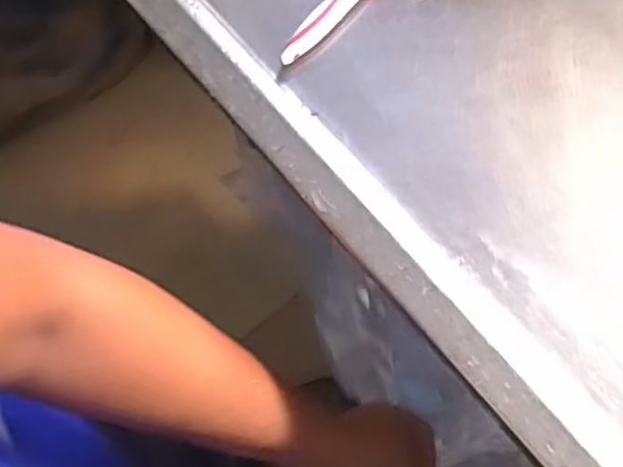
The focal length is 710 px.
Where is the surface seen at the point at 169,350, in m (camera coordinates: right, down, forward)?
(-0.075, 0.063, 0.427)

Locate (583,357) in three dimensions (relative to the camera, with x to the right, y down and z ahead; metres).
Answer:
(0.150, 0.069, 0.387)

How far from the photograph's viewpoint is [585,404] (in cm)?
38.1

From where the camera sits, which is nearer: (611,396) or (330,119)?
(611,396)

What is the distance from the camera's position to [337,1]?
451mm

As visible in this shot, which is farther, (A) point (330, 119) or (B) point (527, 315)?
(A) point (330, 119)

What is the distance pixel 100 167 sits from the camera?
137.5 centimetres

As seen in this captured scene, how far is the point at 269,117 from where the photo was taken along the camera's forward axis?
1.462 ft

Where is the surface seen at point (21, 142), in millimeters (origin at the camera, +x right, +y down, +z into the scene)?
(-524, -175, 1421)

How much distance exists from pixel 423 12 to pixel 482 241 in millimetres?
158

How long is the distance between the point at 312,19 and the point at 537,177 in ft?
0.570

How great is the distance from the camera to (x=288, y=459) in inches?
20.98

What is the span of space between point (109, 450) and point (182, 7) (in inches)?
12.82

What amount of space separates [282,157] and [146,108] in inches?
37.10

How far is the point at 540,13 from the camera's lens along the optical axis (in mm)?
434

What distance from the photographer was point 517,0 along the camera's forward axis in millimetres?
441

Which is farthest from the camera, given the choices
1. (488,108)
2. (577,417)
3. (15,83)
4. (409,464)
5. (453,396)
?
(15,83)

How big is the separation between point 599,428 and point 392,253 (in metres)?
0.145

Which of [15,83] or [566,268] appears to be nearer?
[566,268]

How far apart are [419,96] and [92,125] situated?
1038 millimetres

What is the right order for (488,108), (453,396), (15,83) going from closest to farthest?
(488,108), (453,396), (15,83)

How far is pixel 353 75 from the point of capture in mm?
451

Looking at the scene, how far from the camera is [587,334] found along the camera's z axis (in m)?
0.390
